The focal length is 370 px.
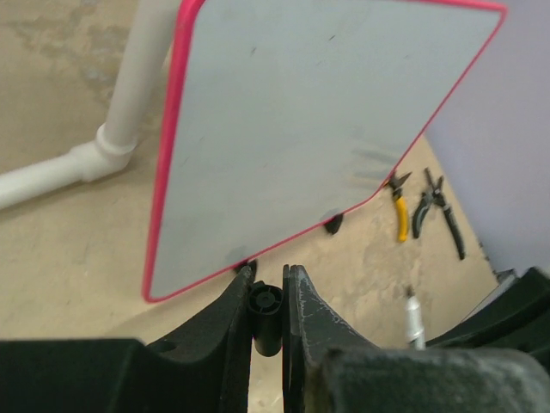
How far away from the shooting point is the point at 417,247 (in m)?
0.583

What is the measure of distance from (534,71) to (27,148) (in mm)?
740

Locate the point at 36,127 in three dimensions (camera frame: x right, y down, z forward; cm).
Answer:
(-22.3, -7.4, 35.7)

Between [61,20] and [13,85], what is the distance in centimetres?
10.2

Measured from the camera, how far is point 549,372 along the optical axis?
221mm

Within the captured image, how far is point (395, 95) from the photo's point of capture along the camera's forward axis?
1.061 feet

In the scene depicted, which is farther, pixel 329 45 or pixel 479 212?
pixel 479 212

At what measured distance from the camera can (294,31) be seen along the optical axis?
0.630 feet

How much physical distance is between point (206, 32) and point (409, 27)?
0.166 metres

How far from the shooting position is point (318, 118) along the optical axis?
10.71 inches

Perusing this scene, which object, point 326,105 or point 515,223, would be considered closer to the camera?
point 326,105

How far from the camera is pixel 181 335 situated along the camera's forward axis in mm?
78

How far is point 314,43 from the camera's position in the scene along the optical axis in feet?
0.685

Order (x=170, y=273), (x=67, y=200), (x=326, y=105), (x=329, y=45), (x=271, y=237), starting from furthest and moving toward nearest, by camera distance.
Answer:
(x=271, y=237) → (x=67, y=200) → (x=170, y=273) → (x=326, y=105) → (x=329, y=45)

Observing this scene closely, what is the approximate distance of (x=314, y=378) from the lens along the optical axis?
1.32 inches

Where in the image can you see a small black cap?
(266, 314)

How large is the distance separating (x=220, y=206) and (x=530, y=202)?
63.5 cm

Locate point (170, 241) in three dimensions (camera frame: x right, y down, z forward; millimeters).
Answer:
(-75, 25, 271)
